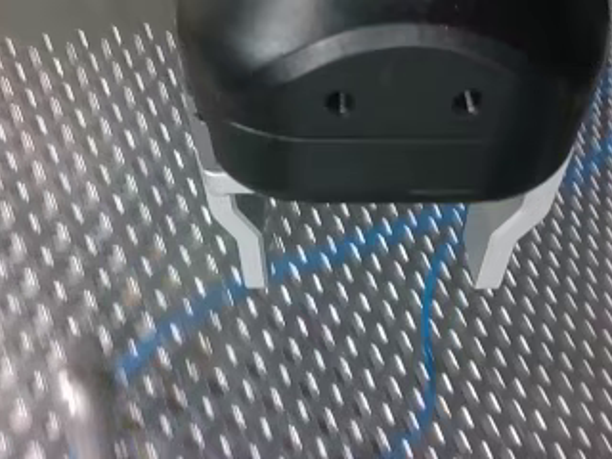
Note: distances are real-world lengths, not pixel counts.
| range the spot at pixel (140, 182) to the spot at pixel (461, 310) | 0.194 meters. |
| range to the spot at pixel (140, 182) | 0.318 meters. |
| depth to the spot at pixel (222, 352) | 0.282 meters. |
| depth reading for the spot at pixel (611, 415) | 0.326 meters. |
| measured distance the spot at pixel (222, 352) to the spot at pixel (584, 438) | 0.205 meters. |
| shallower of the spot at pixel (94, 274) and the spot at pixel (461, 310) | The spot at pixel (94, 274). |
